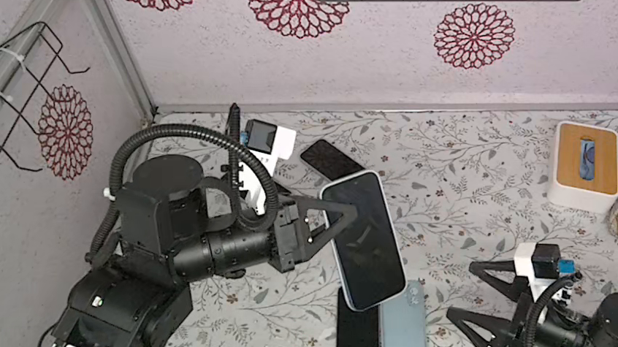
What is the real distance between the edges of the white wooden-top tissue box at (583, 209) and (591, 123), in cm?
18.9
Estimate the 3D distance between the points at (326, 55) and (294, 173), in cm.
26.6
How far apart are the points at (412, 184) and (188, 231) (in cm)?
67.6
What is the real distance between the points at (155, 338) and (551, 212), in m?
0.81
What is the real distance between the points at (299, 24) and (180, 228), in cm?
72.8
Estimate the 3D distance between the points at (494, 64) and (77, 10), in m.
0.84
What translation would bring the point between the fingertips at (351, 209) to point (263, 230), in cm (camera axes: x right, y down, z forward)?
-8.1, 1.4, -6.8
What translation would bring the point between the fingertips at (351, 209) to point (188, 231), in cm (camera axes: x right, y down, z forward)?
-13.4, 0.8, -12.1
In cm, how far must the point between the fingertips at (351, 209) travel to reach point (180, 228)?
18.9
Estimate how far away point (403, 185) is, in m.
1.11
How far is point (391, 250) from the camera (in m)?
0.62
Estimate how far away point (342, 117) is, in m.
1.23
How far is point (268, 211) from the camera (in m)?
0.51
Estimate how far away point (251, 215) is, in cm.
52.9
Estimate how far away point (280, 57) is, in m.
1.17
